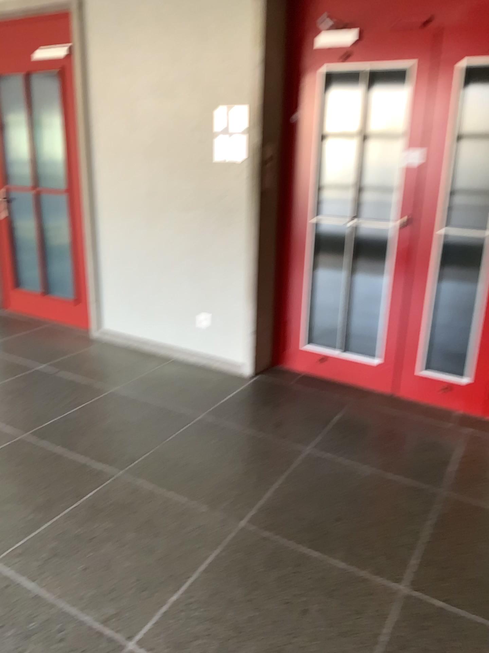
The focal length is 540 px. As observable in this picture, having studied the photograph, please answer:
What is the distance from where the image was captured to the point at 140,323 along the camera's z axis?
4.18 metres

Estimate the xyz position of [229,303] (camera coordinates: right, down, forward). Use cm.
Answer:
(-11, -14, 371)

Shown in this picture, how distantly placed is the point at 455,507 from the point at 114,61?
341cm

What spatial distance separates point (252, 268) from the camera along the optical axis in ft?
11.7

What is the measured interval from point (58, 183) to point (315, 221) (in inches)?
85.4

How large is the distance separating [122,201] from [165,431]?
185 cm

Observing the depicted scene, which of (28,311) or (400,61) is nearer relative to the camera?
(400,61)

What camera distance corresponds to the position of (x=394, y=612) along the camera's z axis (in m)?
1.83

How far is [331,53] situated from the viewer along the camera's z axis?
10.4 feet

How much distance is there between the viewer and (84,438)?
284 centimetres

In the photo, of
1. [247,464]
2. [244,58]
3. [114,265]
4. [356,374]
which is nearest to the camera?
[247,464]

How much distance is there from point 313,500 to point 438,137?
6.69ft

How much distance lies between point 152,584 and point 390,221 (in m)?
2.33

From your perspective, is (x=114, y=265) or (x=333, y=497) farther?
(x=114, y=265)

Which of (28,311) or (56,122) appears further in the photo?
(28,311)

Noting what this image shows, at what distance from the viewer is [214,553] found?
2074 mm

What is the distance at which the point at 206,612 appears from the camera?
5.94 feet

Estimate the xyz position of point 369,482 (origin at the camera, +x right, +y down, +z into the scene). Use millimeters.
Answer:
(581, 738, 2551)

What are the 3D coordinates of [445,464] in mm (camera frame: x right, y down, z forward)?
(999, 696, 2713)

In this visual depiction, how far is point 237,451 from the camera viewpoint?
109 inches

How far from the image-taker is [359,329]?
352 centimetres

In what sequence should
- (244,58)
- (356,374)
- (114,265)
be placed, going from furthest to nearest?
(114,265) > (356,374) > (244,58)

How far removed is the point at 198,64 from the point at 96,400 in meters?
2.16
